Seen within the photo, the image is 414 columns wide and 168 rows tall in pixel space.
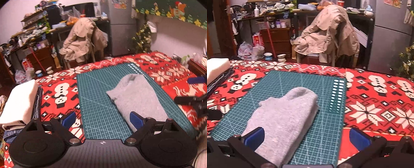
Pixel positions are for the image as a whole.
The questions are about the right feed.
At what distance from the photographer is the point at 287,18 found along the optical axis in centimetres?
174.8

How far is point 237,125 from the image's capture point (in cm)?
27.6

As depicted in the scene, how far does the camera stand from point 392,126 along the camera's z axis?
26.7 cm

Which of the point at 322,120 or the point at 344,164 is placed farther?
the point at 322,120

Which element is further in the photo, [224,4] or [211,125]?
[224,4]

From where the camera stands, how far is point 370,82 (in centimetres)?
44.4

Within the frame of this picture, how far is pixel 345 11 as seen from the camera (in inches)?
41.16

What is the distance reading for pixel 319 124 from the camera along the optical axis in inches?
11.15

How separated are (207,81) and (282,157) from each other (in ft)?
1.324

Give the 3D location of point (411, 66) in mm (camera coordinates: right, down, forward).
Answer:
(1088, -219, 1113)

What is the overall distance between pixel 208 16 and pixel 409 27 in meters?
3.879

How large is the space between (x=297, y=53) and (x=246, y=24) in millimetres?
1917

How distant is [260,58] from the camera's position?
2.069 m

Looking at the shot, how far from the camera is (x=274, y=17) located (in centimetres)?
179.6

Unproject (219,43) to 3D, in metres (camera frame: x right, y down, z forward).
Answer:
(-2.166, -1.046, 2.534)

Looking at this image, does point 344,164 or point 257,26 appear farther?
point 257,26

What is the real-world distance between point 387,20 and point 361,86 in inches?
52.11
